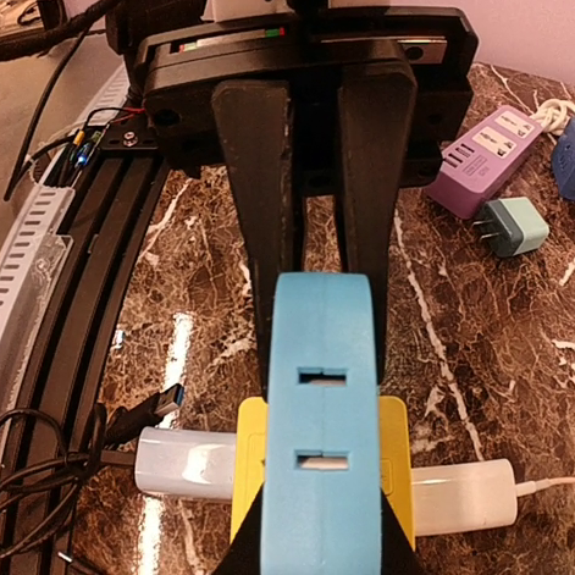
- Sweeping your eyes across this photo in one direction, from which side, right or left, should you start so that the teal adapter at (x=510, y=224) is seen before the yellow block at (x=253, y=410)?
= right
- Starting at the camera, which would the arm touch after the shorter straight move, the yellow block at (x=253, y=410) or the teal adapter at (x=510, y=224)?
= the yellow block
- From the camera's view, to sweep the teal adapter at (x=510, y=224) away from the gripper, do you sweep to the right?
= yes
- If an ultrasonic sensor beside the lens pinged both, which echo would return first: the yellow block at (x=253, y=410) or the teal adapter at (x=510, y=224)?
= the yellow block
